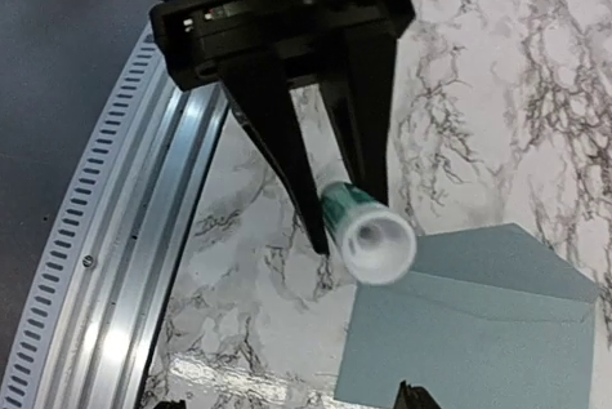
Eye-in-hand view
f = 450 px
What depth would a depth sensor at the camera report for the glue stick in millimetres?
Answer:
The glue stick sits about 116 mm away.
How wide do my fingers need to spread to hold the glue stick in millimetres?
Answer:
Roughly 18 mm.
What's the range from the camera to the envelope at (487, 325) in millimetres?
Answer:
317 mm from the camera.
